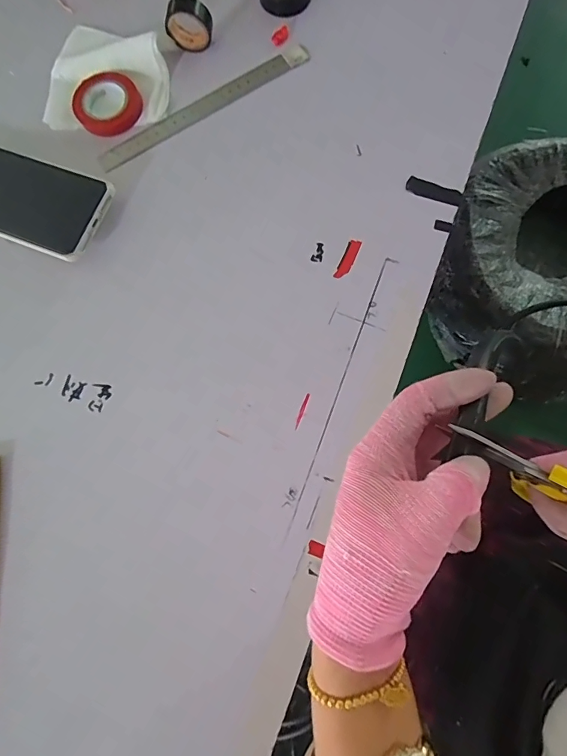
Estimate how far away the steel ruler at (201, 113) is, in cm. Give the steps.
Opposite edges: (101, 164), (307, 49)
Physical span ~ 22.2 cm
Apparent span = sqrt((307 - 101)**2 + (164 - 49)**2) = 236 px
Focal length ~ 440 px
Depth = focal length * physical span / apparent span = 440 * 22.2 / 236 = 41.4 cm
